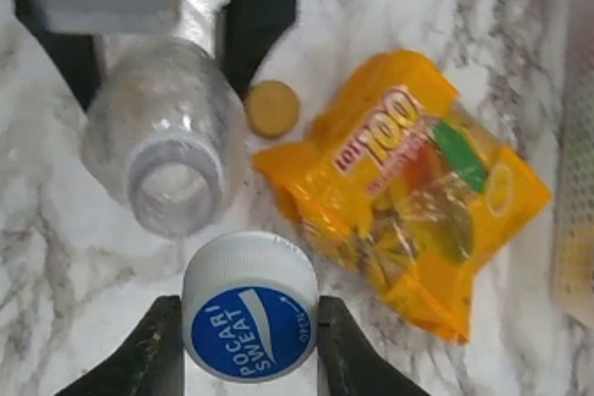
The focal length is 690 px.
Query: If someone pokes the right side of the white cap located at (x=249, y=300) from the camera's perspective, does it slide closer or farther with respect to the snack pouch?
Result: farther
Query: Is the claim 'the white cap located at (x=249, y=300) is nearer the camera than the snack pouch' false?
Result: no
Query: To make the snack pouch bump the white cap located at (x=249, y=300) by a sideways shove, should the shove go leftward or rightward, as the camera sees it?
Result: leftward
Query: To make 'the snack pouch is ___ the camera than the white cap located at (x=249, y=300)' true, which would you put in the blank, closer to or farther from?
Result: farther from
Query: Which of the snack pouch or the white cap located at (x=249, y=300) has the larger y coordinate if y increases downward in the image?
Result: the white cap
